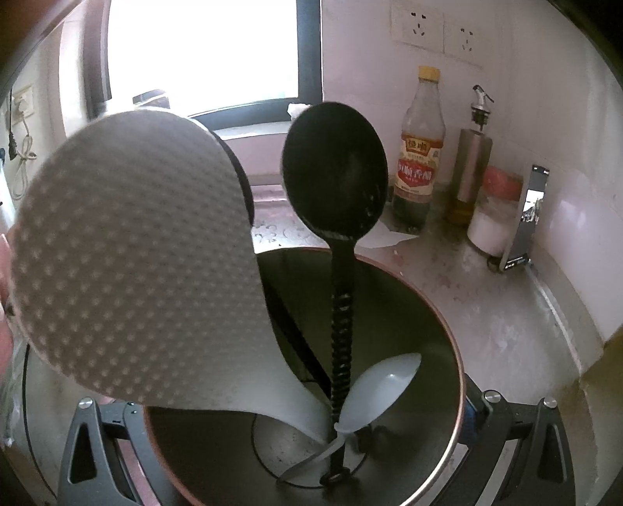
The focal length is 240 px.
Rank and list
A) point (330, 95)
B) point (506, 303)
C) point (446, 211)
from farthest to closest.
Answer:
1. point (446, 211)
2. point (330, 95)
3. point (506, 303)

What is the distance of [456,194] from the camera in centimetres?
32.9

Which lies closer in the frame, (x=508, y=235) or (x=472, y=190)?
(x=508, y=235)

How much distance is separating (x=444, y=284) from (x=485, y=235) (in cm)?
11.4

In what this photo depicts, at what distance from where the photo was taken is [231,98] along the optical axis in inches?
15.86

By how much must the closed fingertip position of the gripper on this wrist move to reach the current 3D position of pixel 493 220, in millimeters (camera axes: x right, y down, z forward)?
(242, -107, 128)

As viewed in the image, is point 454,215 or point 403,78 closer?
point 403,78

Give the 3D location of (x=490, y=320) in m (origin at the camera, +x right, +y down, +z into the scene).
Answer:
(0.192, 0.053, 0.211)

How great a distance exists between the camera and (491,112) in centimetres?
24.0

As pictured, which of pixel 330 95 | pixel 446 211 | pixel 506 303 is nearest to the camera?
pixel 506 303

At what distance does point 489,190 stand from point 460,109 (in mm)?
148

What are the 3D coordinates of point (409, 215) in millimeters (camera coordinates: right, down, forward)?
(142, -85, 336)

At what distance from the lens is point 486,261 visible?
281 millimetres

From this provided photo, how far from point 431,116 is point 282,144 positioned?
230 millimetres

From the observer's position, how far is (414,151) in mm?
278

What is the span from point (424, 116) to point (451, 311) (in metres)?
0.253

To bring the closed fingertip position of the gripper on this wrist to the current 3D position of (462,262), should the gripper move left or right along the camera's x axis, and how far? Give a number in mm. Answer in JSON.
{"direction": "right", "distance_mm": 197}

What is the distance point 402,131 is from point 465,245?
0.188 meters

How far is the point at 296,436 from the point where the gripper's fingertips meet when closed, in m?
0.083

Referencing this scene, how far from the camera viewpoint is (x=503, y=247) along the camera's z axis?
261 mm

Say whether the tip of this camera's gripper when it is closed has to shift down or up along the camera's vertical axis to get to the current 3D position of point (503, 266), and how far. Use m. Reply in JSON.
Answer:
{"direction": "up", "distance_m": 0.044}

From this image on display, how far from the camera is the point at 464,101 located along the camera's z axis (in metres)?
0.253

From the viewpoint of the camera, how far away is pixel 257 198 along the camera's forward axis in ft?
1.283

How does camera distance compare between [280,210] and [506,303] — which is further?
[280,210]

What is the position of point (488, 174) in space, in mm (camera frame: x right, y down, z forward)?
(235, -132, 246)

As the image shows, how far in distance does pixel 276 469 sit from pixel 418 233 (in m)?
0.331

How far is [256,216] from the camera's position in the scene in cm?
36.3
